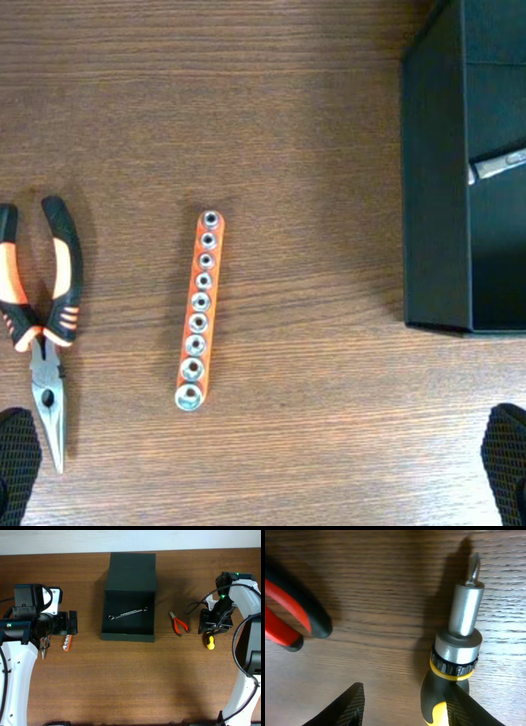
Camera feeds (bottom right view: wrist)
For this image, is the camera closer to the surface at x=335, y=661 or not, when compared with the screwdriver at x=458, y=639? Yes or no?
No.

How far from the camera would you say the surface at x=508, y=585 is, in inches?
3.0in.

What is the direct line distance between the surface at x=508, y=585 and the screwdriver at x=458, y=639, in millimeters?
33mm.

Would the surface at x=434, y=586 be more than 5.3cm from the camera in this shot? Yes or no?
Yes.

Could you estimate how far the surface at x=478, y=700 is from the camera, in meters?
0.140m.

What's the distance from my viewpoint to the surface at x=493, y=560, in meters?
0.072m.

